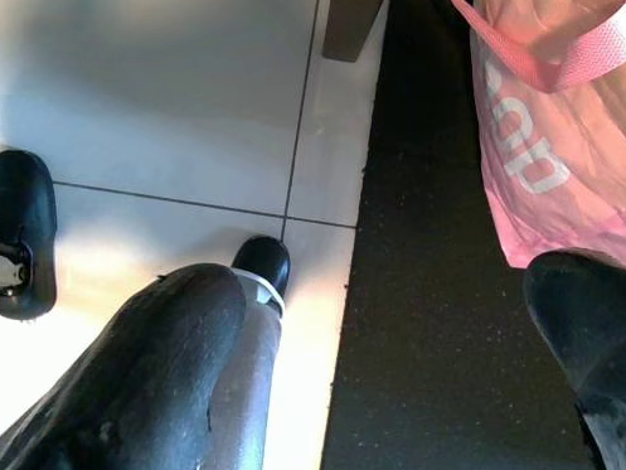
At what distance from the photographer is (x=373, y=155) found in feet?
2.201

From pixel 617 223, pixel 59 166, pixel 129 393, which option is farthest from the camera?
pixel 59 166

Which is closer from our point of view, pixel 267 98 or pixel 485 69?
pixel 485 69

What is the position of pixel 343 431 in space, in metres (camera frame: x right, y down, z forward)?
(0.040, 0.252, 0.657)

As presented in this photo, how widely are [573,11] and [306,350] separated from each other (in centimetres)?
48.3

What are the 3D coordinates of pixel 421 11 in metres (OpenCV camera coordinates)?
(0.136, -0.280, 0.628)

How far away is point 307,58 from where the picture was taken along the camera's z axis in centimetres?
61.8

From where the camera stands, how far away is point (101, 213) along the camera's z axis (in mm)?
626

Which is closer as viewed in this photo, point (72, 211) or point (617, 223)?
point (617, 223)

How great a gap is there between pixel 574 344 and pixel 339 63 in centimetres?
57.7

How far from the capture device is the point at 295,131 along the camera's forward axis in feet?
2.012

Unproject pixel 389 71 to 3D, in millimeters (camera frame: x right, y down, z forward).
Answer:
(97, -205, 632)

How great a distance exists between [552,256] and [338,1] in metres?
0.428

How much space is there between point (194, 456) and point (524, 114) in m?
0.388

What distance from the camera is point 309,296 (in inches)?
25.37

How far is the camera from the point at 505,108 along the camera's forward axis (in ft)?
1.412

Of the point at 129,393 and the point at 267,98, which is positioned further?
the point at 267,98

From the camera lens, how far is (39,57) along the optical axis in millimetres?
609

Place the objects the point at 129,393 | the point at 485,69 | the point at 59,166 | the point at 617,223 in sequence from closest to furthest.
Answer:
the point at 129,393
the point at 617,223
the point at 485,69
the point at 59,166

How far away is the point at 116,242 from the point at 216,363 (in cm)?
57.6

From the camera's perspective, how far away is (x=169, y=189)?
60.7cm

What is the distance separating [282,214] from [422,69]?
252mm

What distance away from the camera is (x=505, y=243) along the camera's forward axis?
2.049 ft
